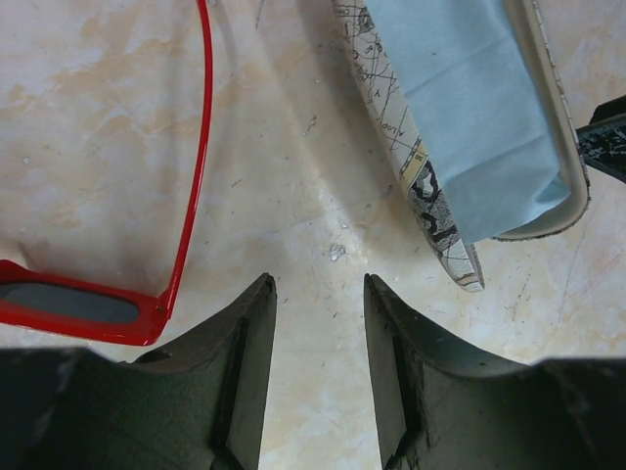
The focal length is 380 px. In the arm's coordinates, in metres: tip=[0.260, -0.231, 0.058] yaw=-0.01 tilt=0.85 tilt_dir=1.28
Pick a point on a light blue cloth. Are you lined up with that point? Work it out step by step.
Light blue cloth: at (453, 51)
Going straight down, the gripper lands at: (294, 267)
Gap right in the image: about 0.073 m
Gap up in the image: about 0.104 m
Image right, in the arm's axes = (cos(yaw), sin(yaw)) = (cos(-0.01), sin(-0.01)) = (1.000, -0.010)
Image up, in the arm's axes = (-sin(yaw), cos(yaw)) = (0.010, 1.000)
Move = gap right * image right + gap up * image up = 0.073 * (1.000, -0.010) + 0.104 * (0.010, 1.000) = (0.074, 0.103) m
New position = tip + move = (0.260, -0.231) + (0.074, 0.103) = (0.334, -0.128) m
Length of the move = sqrt(0.074^2 + 0.103^2) = 0.127 m
Lined up (within 0.02 m)? 0.127 >= 0.02, so no
